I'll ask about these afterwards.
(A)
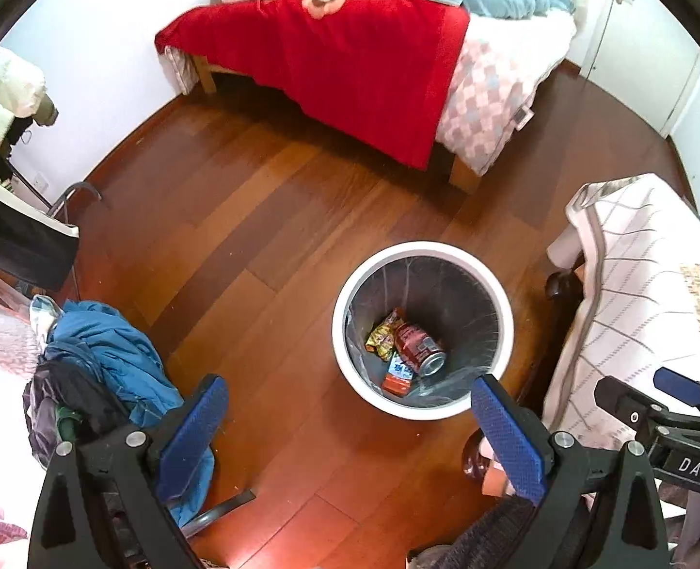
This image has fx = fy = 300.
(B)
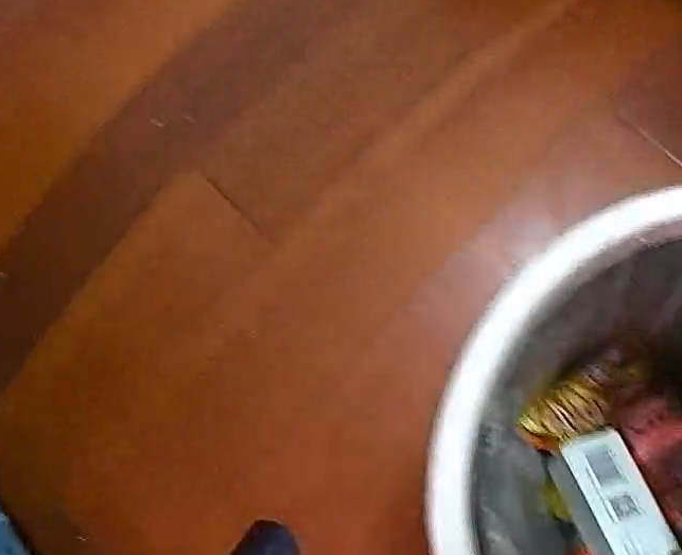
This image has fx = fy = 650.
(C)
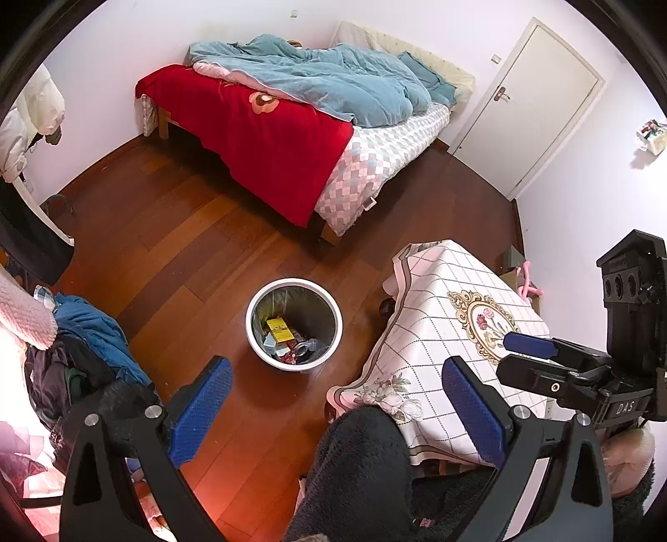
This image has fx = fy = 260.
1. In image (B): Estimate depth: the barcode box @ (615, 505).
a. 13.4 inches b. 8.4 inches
a
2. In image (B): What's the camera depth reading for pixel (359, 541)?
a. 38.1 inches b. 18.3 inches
b
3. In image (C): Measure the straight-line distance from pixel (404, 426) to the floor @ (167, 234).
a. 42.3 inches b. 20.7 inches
a
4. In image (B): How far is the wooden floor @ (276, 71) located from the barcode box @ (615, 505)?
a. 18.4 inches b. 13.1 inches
a
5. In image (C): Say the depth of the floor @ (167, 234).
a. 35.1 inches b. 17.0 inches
a
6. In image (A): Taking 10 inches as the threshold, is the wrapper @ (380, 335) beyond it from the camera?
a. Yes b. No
a
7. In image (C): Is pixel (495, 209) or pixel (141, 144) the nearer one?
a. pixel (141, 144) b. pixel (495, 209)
a
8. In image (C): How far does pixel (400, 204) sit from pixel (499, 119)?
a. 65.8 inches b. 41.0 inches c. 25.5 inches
a
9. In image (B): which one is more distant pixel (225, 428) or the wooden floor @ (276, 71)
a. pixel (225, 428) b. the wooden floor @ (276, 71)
b
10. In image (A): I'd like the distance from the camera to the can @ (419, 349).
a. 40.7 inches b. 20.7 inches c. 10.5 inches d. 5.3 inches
b
